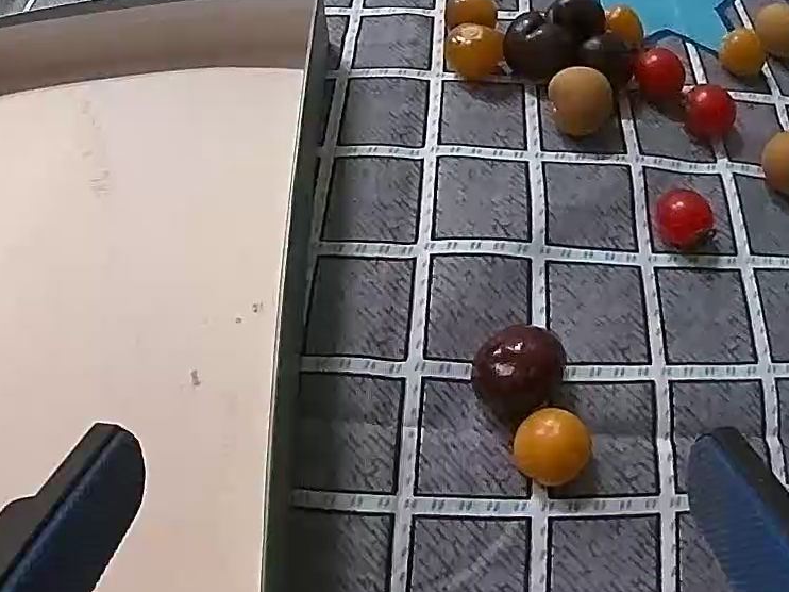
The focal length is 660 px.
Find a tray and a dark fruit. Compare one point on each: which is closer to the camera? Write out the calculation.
Tray: pixel (66, 231), depth: about 22.3 cm
Dark fruit: pixel (521, 361), depth: about 17.8 cm
Depths: 17.8 < 22.3
Answer: dark fruit
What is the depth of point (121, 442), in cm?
9.8
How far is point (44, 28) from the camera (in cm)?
26.3
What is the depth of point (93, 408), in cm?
18.7
